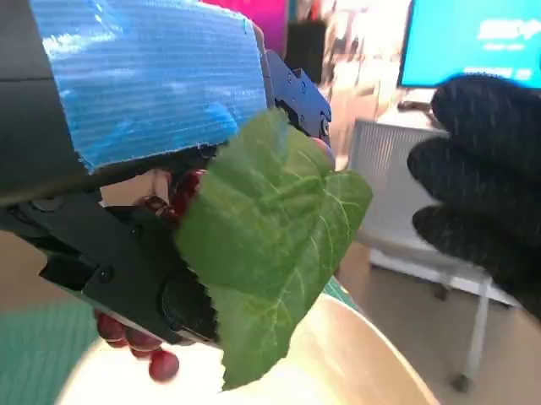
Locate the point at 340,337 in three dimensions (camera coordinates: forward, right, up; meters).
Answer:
(0.295, 0.063, -0.118)

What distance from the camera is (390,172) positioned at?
37.93 inches

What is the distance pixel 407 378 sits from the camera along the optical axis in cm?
24.6

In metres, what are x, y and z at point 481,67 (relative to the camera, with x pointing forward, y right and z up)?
(1.021, 0.660, 0.426)

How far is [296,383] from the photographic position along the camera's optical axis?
0.278 m

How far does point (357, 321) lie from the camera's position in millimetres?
289

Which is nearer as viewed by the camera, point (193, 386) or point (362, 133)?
point (193, 386)

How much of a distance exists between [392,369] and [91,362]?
0.734 feet

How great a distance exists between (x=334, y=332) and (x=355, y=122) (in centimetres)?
74.4

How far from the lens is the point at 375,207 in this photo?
41.16 inches

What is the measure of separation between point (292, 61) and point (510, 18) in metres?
1.165

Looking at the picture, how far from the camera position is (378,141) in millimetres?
928

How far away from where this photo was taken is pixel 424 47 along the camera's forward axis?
1.058 metres

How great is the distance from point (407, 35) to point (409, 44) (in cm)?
2.9

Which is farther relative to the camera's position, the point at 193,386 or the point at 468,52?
the point at 468,52

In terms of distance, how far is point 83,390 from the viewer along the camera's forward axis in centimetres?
21.6
